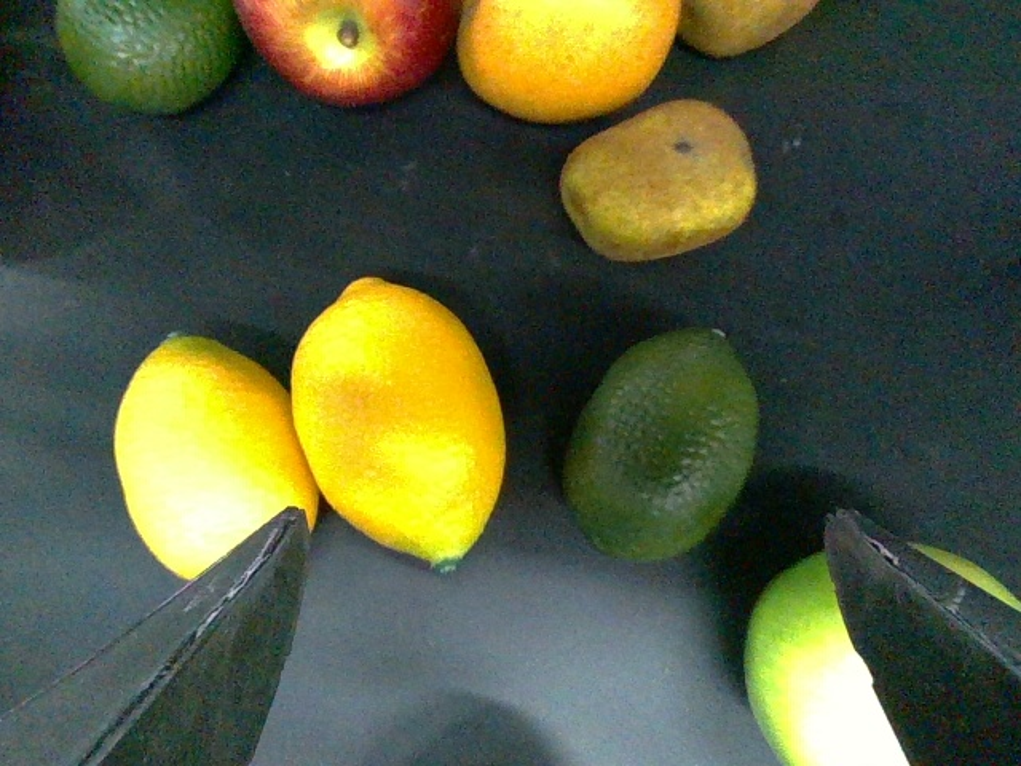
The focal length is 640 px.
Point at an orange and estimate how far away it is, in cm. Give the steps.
Position in the image: (567, 48)
Edges: (458, 62), (664, 62)
Size in pixels = 664 − 458 = 206 px
Actual size ≈ 7.9 cm
Distance = focal length × actual size ÷ size in pixels = 640 × 7.9 ÷ 206 = 24.5 cm
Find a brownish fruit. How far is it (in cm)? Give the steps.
Position in the image: (658, 179)
Edges: (577, 227), (746, 142)
Size in pixels = √((746 − 577)² + (227 − 142)²) = 189 px
Actual size ≈ 6.8 cm
Distance = focal length × actual size ÷ size in pixels = 640 × 6.8 ÷ 189 = 23.0 cm
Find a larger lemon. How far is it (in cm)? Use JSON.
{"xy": [396, 418], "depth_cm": 18.9}
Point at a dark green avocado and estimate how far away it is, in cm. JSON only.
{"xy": [662, 442], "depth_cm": 19.1}
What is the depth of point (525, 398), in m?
0.248
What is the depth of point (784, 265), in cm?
27.0
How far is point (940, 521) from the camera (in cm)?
24.1
